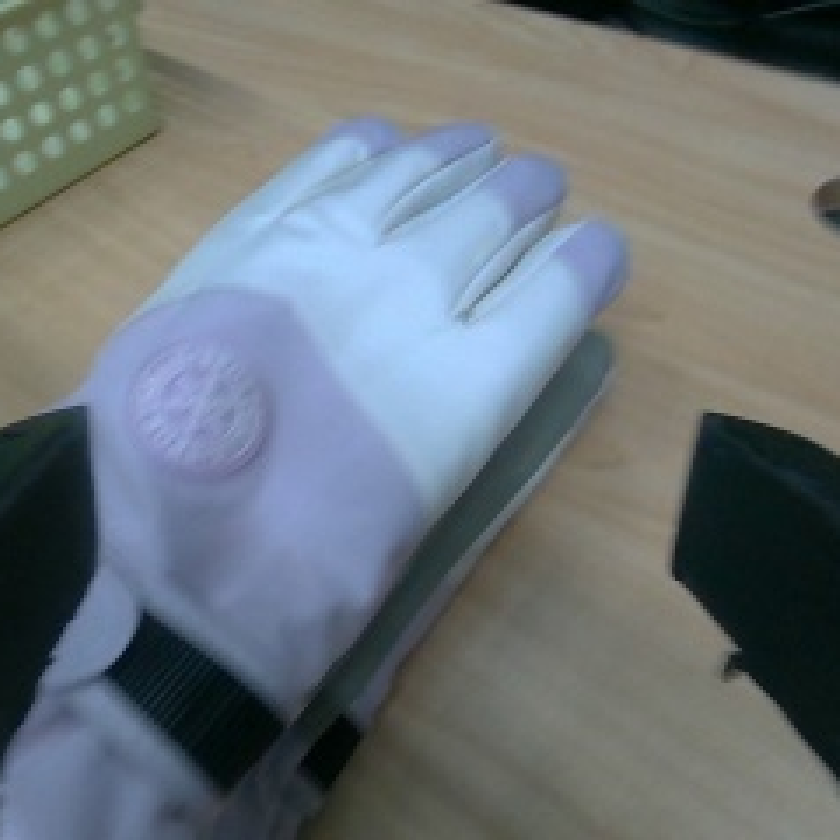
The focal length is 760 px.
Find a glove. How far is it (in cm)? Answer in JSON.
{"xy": [309, 393], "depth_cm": 16.6}
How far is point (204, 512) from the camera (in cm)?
15.1
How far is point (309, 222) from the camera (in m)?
0.191
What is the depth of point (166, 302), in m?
0.182
